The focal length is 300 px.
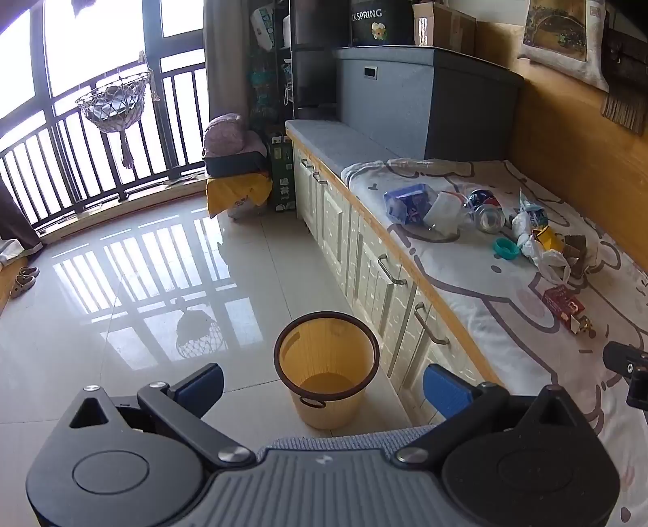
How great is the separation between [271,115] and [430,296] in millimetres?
1556

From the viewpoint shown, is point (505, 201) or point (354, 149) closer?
point (505, 201)

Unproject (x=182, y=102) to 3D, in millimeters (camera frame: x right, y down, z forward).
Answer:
(-904, -1235, 1488)

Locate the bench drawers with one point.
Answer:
[385, 276]

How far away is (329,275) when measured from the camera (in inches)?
49.66

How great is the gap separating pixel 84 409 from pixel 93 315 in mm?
1438

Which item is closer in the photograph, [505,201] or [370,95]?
[505,201]

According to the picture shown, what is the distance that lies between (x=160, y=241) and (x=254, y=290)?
75.8 centimetres

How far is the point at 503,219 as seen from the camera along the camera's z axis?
504mm

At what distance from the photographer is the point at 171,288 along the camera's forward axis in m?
1.23

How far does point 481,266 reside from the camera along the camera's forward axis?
45.0 centimetres

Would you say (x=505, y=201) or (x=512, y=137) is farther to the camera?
(x=512, y=137)

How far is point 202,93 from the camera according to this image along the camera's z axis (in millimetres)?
1482

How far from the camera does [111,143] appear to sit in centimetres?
144.9

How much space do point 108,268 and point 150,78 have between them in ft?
4.01

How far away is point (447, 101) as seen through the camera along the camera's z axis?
622mm

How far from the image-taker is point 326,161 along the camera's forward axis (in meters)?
0.83

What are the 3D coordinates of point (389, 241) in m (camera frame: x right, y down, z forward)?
(0.131, -0.108, 0.588)
